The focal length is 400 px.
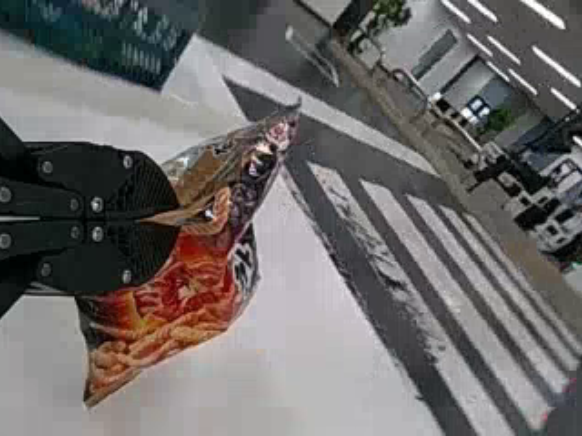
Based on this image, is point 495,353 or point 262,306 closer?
point 262,306

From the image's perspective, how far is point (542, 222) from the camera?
25.940 ft

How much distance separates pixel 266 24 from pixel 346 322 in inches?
228.60

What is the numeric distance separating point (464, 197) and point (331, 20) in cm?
680.9

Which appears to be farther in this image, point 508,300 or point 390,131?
point 390,131

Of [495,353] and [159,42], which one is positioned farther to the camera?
[495,353]

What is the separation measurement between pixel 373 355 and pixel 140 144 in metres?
0.432

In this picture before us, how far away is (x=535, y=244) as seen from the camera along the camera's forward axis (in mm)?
7448

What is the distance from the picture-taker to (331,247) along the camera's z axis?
7.745 ft

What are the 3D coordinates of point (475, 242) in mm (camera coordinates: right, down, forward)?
(2338, 311, 4946)

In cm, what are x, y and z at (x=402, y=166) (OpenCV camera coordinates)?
(145.0, -67.4, 509.3)

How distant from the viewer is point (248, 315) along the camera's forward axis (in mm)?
448

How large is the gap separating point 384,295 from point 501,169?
22.276 ft

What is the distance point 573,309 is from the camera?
18.968 feet

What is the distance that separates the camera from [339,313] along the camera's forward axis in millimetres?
562

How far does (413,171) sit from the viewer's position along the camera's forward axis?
5.312 meters

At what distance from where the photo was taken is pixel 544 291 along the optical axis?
18.855ft

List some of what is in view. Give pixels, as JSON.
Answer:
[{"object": "snack bag", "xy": [188, 291]}]
